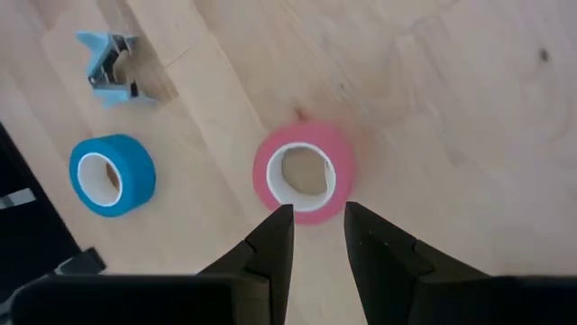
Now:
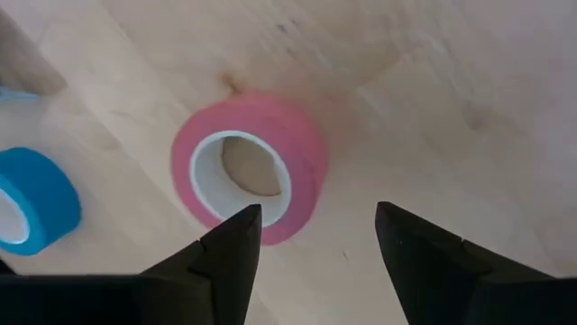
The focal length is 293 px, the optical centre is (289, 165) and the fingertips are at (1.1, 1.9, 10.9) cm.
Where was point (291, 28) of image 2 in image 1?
[347, 86]
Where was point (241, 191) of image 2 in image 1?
[291, 189]
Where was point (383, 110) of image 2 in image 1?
[397, 146]
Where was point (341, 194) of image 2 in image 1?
[362, 199]
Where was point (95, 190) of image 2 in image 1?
[172, 175]
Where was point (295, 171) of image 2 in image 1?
[339, 174]
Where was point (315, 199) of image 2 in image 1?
[347, 196]
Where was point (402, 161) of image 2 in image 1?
[406, 180]
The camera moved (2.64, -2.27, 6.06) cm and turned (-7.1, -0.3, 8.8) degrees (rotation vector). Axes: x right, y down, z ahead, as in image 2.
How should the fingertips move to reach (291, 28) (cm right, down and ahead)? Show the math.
In image 1: (347, 86)
Lens distortion: small
With the camera's turn undone = (347, 86) rotated by (7.1, 0.3, -8.8) degrees = (335, 37)
Disparity in x = 335 − 291 = 44 px
Pixels from centre = 335 − 289 = 46 px
Depth = (focal length × move right − pixels from centre × move ahead) ÷ disparity = (293 × 2.64 − 46 × 6.06) ÷ 44 = (773.52 − 278.76) ÷ 44 = 494.76 ÷ 44 = 11.2 cm
Right of the camera = (x − centre x) × depth ÷ focal length = (291 − 289) × 11.2 ÷ 293 = 0.1 cm
Down from the camera = (y − centre y) × depth ÷ focal length = (28 − 165) × 11.2 ÷ 293 = -5.2 cm
From the fingertips = (right, down, depth) − fingertips = (0.1, -5.2, 11.2) − (1.1, 1.9, 10.9) = (-1.0, -7.1, 0.3) cm
Is that point where the fingertips would close? no
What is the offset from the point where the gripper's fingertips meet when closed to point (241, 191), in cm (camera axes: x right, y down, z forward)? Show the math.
In image 1: (291, 189)
Lens distortion: small
With the camera's turn undone = (291, 189) rotated by (7.1, 0.3, -8.8) degrees = (293, 152)
Disparity in x = 293 − 241 = 52 px
Pixels from centre = 293 − 289 = 4 px
Depth = (focal length × move right − pixels from centre × move ahead) ÷ disparity = (293 × 2.64 − 4 × 6.06) ÷ 52 = (773.52 − 24.24) ÷ 52 = 749.28 ÷ 52 = 14.4 cm
Right of the camera = (x − centre x) × depth ÷ focal length = (241 − 289) × 14.4 ÷ 293 = -2.4 cm
Down from the camera = (y − centre y) × depth ÷ focal length = (191 − 165) × 14.4 ÷ 293 = 1.3 cm
From the fingertips = (right, down, depth) − fingertips = (-2.4, 1.3, 14.4) − (1.1, 1.9, 10.9) = (-3.5, -0.6, 3.5) cm
Is that point where the fingertips would close? no
